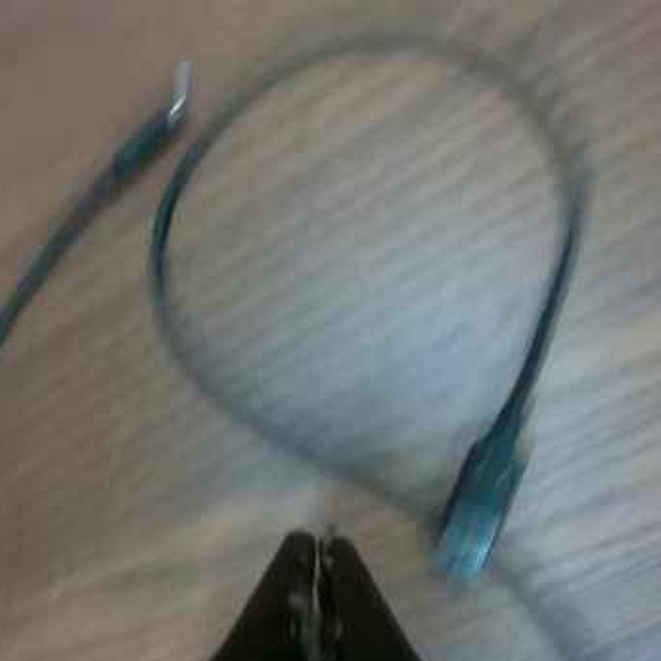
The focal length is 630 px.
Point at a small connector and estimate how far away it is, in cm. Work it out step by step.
Location: (491, 472)
Opposite edges: (450, 577), (511, 424)
Apparent span = sqrt((511 - 450)^2 + (577 - 424)^2) = 165 px
True span ≈ 4.5 cm
Distance = focal length * true span / apparent span = 630 * 4.5 / 165 = 17.2 cm
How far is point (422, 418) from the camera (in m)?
0.18
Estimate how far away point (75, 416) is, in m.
0.19
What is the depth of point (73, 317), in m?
0.20
